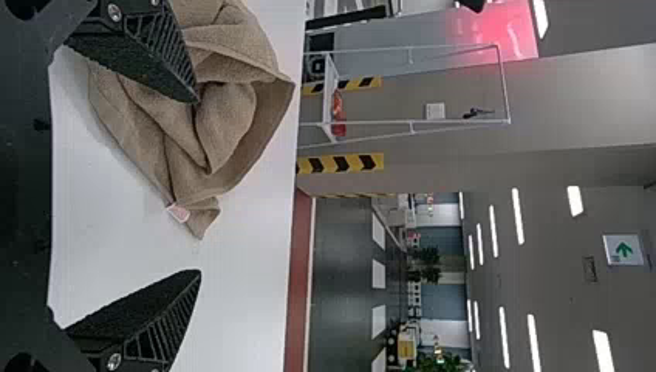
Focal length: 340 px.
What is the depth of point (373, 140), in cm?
240.6
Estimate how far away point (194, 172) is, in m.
0.370
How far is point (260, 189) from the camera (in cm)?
56.9
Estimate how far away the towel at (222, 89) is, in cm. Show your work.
Physical size ≈ 18.6 cm
Edges: (133, 160), (273, 50)
Size in pixels = √((273 − 133)² + (160 − 50)²) = 178 px
Distance from the camera = focal length × physical size ÷ size in pixels = 340 × 18.6 ÷ 178 = 35.5 cm
